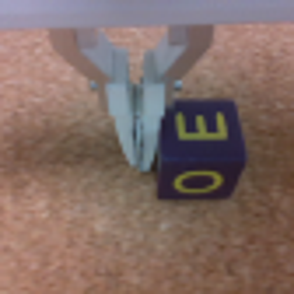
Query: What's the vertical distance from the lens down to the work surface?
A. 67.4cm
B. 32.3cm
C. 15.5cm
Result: C. 15.5cm
